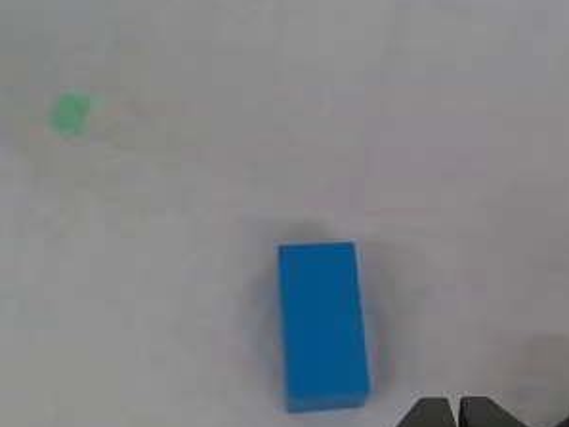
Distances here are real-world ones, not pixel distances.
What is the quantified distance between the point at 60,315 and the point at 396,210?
19.0cm

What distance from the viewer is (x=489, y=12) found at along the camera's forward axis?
1.612ft

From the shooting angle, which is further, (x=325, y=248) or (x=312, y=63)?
(x=312, y=63)

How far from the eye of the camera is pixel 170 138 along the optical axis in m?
0.449

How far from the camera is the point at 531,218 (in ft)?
1.409

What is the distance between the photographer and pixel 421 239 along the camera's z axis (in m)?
0.423

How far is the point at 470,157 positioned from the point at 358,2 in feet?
0.414

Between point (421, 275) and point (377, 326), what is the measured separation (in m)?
0.040

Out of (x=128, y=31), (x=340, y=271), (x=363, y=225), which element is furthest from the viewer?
(x=128, y=31)

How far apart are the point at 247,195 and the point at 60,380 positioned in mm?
140

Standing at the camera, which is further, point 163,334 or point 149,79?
point 149,79

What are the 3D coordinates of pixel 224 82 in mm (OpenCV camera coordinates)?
(-34, -76, 466)

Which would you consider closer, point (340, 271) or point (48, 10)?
point (340, 271)

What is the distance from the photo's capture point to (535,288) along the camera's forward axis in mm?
411

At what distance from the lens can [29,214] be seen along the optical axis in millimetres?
427

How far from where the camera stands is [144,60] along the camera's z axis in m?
0.471

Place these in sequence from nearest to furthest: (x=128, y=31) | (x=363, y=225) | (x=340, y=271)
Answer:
(x=340, y=271), (x=363, y=225), (x=128, y=31)

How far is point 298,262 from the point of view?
14.87 inches

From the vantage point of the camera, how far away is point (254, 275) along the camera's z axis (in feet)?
1.354

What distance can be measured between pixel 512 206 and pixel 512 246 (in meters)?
0.026

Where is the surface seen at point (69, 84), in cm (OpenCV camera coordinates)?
(-12.2, -7.2, 46.3)

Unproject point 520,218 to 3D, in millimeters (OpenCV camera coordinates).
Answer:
(137, 3, 429)

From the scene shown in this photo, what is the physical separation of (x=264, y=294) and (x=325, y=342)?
0.198ft
